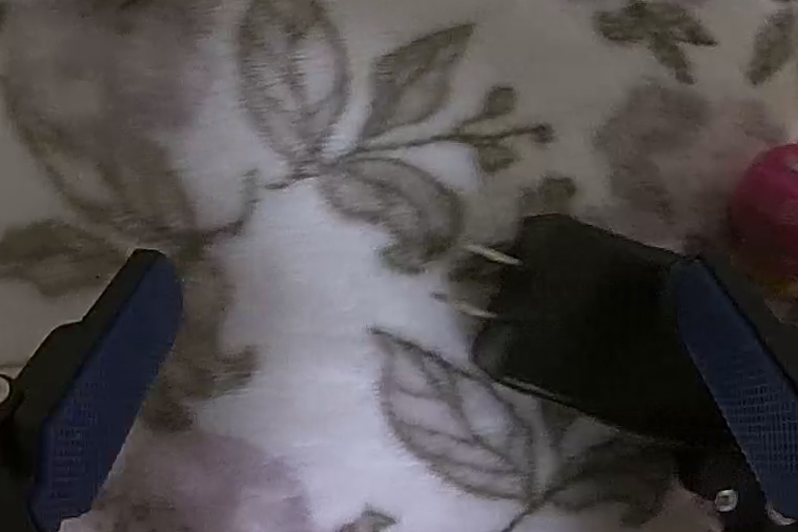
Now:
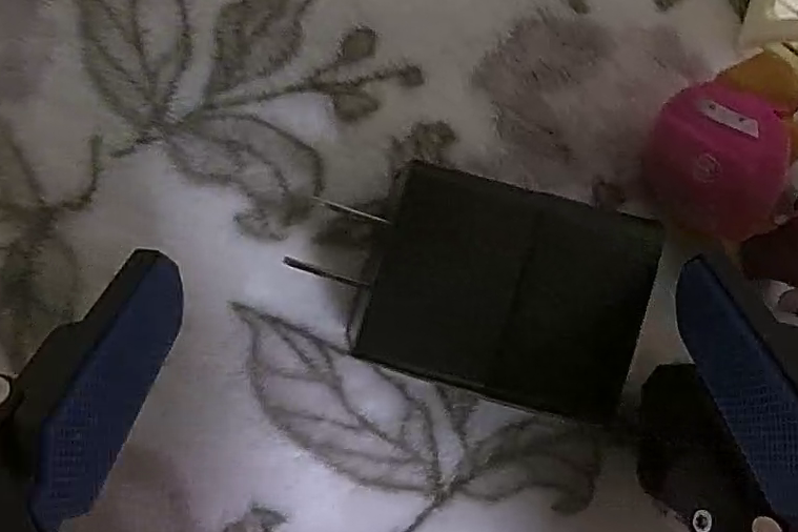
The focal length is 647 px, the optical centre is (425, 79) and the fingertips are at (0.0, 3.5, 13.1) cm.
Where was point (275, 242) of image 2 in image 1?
[414, 274]
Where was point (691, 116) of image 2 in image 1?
[778, 167]
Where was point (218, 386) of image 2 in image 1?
[348, 401]
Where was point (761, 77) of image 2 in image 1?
out of view
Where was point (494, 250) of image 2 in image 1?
[599, 289]
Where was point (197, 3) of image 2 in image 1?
[353, 51]
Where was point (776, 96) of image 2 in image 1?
out of view
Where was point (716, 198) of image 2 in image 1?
[792, 241]
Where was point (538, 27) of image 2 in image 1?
[652, 95]
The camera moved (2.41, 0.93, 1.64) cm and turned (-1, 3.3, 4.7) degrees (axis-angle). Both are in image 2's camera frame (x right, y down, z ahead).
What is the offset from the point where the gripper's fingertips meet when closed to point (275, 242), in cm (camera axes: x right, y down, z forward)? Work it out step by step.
In image 1: (414, 274)
Lens distortion: small
With the camera's turn undone = (414, 274) rotated by (1, -3.3, -4.7) degrees = (392, 264)
Parallax in x = 392 - 275 = 117 px
Pixels from centre = 392 - 425 = -33 px
Depth = (focal length * move right - pixels from centre * move ahead) / parallax = (647 * 2.41 - (-33) * 1.64) / 117 = (1559.27 - (-54.12)) / 117 = 1613.39 / 117 = 13.8 cm
Right of the camera ≈ -3.3 cm
Down from the camera ≈ 3.6 cm
Offset = (right, down, depth) - fingertips = (-3.3, 3.6, 13.8) - (0.0, 3.5, 13.1) = (-3.3, 0.1, 0.7) cm
Is that point where the fingertips would close? maybe
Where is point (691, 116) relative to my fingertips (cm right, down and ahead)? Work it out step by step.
In image 1: (778, 167)
Lens distortion: too large to triangulate
Estimated depth ≈ 12.9 cm
Right of the camera ≈ 5.6 cm
Down from the camera ≈ 0.8 cm
Offset = (right, down, depth) - fingertips = (5.6, 0.8, 12.9) - (0.0, 3.5, 13.1) = (5.6, -2.7, -0.2) cm
Is that point where the fingertips would close? no
